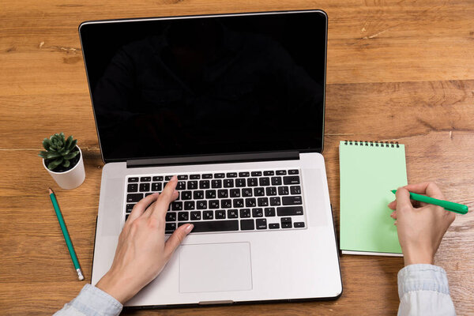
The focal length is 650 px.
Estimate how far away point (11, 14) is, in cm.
122.1
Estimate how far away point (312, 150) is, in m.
1.038
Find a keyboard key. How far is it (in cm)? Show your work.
Location: (214, 226)
Edge pixels: (179, 225), (238, 225)
Size in pixels = 238 - 179 = 59 px
True size: about 8.9 cm
Distance from the camera = focal length * true size / size in pixels = 650 * 8.9 / 59 = 98.1 cm
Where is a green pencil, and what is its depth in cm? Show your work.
Location: (66, 235)
Edge pixels: (49, 188), (82, 280)
Size in pixels = sqrt((82 - 49)^2 + (280 - 188)^2) = 98 px
True size: about 15.0 cm
Distance from the camera = focal length * true size / size in pixels = 650 * 15.0 / 98 = 99.5 cm
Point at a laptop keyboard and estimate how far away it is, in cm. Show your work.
Location: (227, 199)
Edge pixels: (126, 196), (302, 202)
Size in pixels = sqrt((302 - 126)^2 + (202 - 196)^2) = 176 px
True size: about 27.1 cm
Distance from the camera = focal length * true size / size in pixels = 650 * 27.1 / 176 = 100.1 cm
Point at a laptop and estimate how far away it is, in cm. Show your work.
Location: (219, 150)
Edge pixels: (174, 17), (266, 299)
Size in pixels = sqrt((266 - 174)^2 + (299 - 17)^2) = 297 px
True size: about 44.9 cm
Distance from the camera = focal length * true size / size in pixels = 650 * 44.9 / 297 = 98.3 cm
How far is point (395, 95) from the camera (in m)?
1.113
